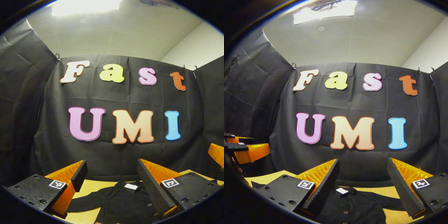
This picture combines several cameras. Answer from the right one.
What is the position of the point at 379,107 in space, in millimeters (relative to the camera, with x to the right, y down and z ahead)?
(381, -51, 838)

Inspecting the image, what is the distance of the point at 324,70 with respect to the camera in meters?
1.151

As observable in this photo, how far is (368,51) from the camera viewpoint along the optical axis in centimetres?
211.4

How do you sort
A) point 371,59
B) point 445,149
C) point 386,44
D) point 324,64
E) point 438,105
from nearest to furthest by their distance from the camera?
point 445,149, point 438,105, point 324,64, point 386,44, point 371,59

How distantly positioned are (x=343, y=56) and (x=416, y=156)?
9.360 ft

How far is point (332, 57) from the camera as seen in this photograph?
8.107 ft

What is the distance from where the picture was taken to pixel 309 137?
87.2 cm

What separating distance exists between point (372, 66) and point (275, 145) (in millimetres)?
1481

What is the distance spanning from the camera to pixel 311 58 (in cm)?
248.9

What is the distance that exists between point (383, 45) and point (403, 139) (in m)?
2.445

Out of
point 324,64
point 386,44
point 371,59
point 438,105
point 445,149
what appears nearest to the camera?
point 445,149

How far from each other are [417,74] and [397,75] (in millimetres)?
312

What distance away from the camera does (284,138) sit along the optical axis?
0.923 m

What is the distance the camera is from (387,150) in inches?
26.93

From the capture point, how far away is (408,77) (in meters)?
0.904

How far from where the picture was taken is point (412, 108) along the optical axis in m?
0.754

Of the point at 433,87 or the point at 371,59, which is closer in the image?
the point at 433,87

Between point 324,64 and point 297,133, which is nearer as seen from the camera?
point 297,133

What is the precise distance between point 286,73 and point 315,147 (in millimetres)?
1163

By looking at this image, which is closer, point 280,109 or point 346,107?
point 346,107

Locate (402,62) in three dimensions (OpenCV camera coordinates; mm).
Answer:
(1787, -1731, 2224)

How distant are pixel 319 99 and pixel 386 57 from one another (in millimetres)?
2424

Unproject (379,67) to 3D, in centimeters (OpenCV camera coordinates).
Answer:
(47.4, -61.5, 103.9)
